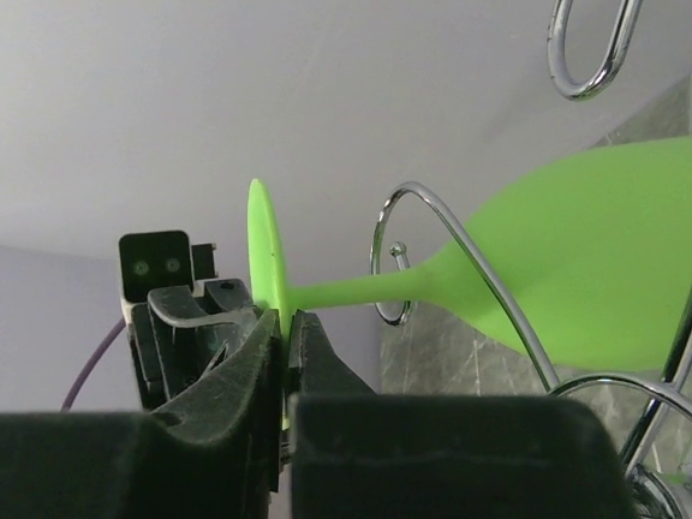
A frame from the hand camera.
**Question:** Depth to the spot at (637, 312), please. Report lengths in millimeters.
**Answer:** About 152 millimetres.

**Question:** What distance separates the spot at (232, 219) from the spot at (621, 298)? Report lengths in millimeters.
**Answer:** About 625 millimetres.

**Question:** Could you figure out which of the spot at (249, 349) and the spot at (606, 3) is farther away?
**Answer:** The spot at (606, 3).

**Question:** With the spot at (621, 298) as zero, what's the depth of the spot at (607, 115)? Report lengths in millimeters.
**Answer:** About 370 millimetres.

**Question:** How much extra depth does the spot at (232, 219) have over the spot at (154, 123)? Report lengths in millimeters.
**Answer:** About 185 millimetres.

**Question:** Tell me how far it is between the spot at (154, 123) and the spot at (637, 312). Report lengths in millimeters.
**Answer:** About 508 millimetres.

